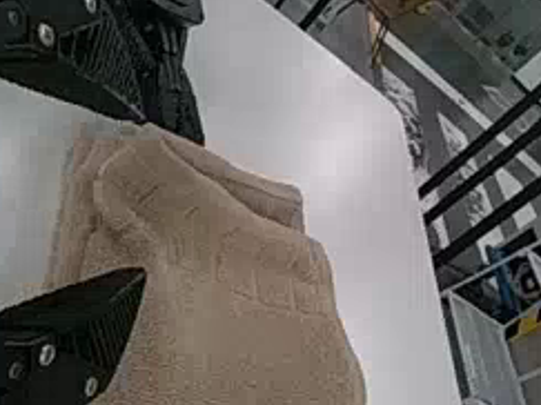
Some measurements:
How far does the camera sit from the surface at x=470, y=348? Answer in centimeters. 194.8 cm
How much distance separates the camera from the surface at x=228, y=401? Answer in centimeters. 24.4 cm
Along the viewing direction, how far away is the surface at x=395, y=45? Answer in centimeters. 508.1 cm
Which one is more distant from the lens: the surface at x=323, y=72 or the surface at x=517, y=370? The surface at x=517, y=370
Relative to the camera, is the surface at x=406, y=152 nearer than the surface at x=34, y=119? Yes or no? No
